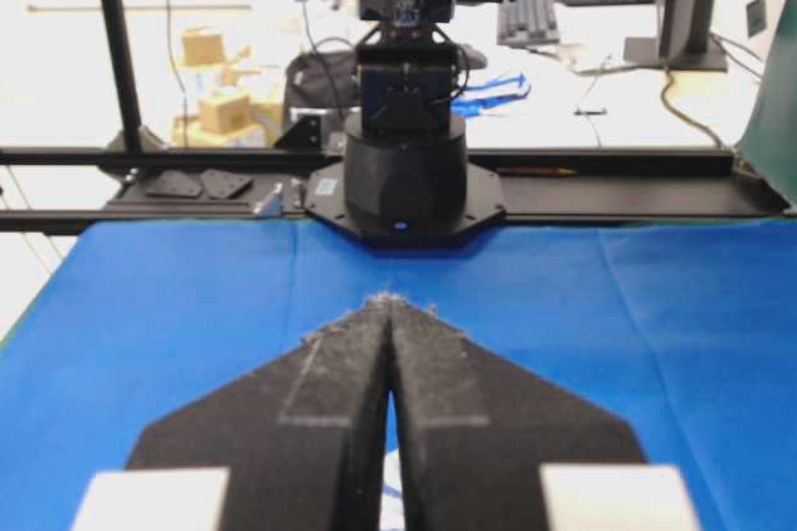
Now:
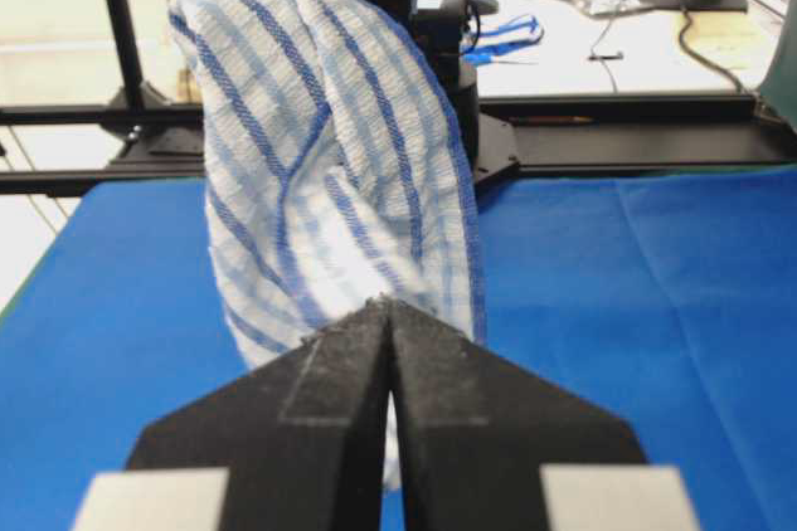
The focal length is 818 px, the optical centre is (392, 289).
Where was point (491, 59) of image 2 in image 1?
[480, 112]
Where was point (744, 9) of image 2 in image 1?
[724, 69]
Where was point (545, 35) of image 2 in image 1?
[532, 91]
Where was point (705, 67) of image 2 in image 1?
[686, 124]
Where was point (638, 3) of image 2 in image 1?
[623, 62]
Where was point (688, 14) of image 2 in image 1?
[670, 73]
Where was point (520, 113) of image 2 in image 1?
[507, 164]
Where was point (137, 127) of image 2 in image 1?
[134, 170]
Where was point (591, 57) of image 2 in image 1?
[576, 112]
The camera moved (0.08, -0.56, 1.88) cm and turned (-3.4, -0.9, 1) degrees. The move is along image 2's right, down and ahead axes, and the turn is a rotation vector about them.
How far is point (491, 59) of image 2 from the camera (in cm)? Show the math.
Same point in image 1: (480, 112)
Lens distortion: small
Without the rotation = (480, 112) rotated by (3.4, 0.9, -1) degrees = (491, 58)
Shift in y = 58 - 59 = -1 px, too small to triangulate
Depth ≈ 124.2 cm
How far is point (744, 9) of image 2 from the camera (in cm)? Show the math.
Same point in image 1: (724, 69)
Lens distortion: small
Without the rotation = (724, 69) rotated by (3.4, 0.9, -1) degrees = (741, 8)
Shift in x = 741 - 744 = -3 px, too small to triangulate
Depth ≈ 142.0 cm
